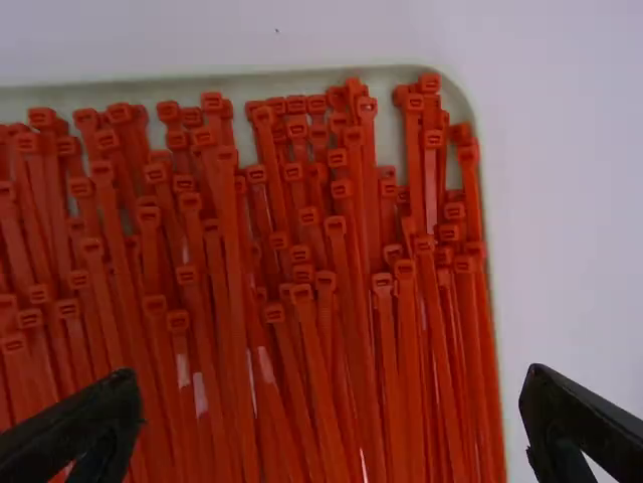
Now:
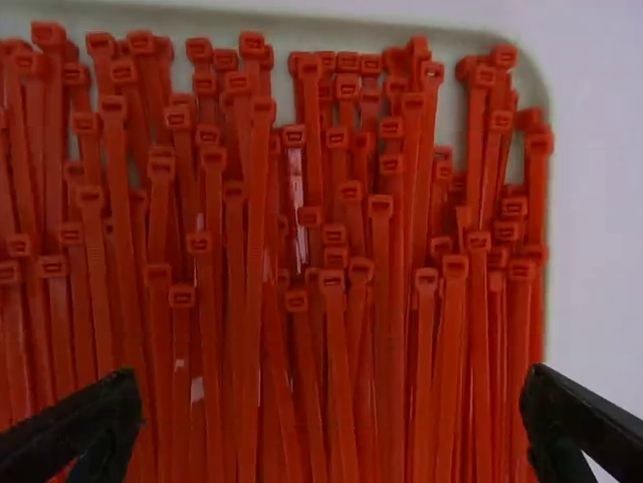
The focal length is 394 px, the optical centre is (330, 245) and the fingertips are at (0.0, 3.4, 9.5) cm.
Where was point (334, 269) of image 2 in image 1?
[302, 283]
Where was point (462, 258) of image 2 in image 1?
[409, 261]
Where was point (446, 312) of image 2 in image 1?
[402, 309]
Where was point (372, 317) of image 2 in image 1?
[340, 320]
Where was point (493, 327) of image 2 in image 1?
[447, 318]
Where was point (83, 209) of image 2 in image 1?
[87, 258]
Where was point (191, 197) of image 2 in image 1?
[176, 237]
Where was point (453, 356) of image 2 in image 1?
[413, 347]
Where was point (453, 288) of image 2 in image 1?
[406, 288]
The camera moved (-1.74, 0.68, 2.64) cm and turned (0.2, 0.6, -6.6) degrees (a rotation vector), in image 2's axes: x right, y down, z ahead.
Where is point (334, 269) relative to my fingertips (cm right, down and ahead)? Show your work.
Same point in image 1: (302, 283)
Lens distortion: small
With the camera's turn undone = (302, 283) rotated by (-0.2, -0.6, 6.6) degrees = (294, 281)
Shift in x = 294 - 334 = -40 px
Pixels from centre = 294 - 330 = -36 px
Depth = (focal length * move right - pixels from centre * move ahead) / shift = (394 * (-1.74) - (-36) * 2.64) / (-40) = (-685.56 - (-95.04)) / (-40) = -590.52 / (-40) = 14.8 cm
Right of the camera = (x - centre x) * depth / focal length = (334 - 330) * 14.8 / 394 = 0.2 cm
Down from the camera = (y - centre y) * depth / focal length = (269 - 245) * 14.8 / 394 = 0.9 cm
Offset = (right, down, depth) - fingertips = (0.2, 0.9, 14.8) - (0.0, 3.4, 9.5) = (0.2, -2.5, 5.3) cm
Between the fingers? no
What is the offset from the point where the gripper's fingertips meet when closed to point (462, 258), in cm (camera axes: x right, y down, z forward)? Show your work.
Same point in image 1: (409, 261)
Lens distortion: small
With the camera's turn undone = (409, 261) rotated by (-0.2, -0.6, 6.6) degrees = (402, 271)
Shift in x = 402 - 462 = -60 px
Pixels from centre = 402 - 330 = 72 px
Depth = (focal length * move right - pixels from centre * move ahead) / shift = (394 * (-1.74) - 72 * 2.64) / (-60) = (-685.56 - 190.08) / (-60) = -875.64 / (-60) = 14.6 cm
Right of the camera = (x - centre x) * depth / focal length = (462 - 330) * 14.6 / 394 = 4.9 cm
Down from the camera = (y - centre y) * depth / focal length = (258 - 245) * 14.6 / 394 = 0.5 cm
Offset = (right, down, depth) - fingertips = (4.9, 0.5, 14.6) - (0.0, 3.4, 9.5) = (4.9, -2.9, 5.1) cm
Between the fingers? no
